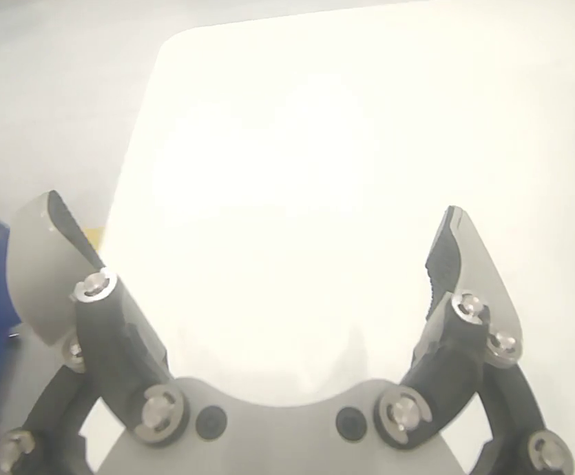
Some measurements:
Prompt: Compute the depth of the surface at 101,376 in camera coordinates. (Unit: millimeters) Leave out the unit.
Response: 72

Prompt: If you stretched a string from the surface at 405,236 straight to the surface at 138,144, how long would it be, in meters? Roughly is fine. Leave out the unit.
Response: 0.31

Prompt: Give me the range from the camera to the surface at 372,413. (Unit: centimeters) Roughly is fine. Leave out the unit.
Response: 7

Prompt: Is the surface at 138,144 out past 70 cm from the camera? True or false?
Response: False.

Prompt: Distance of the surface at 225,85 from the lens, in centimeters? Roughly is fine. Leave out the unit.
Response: 41

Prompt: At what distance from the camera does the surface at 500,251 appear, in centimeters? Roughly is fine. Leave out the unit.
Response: 27

